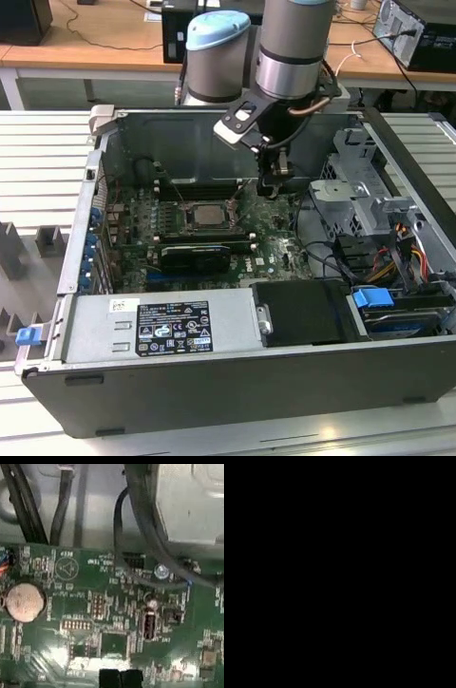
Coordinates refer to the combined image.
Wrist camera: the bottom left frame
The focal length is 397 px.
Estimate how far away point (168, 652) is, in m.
0.21
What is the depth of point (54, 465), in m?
0.23
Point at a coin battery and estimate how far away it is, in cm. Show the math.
Position in the image: (24, 602)
Opposite edges: (10, 587), (38, 615)
Apparent span = sqrt((38 - 10)^2 + (615 - 587)^2) = 40 px
Physical span: about 2.0 cm
Depth = focal length * physical span / apparent span = 397 * 2.0 / 40 = 19.9 cm
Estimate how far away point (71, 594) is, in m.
0.21
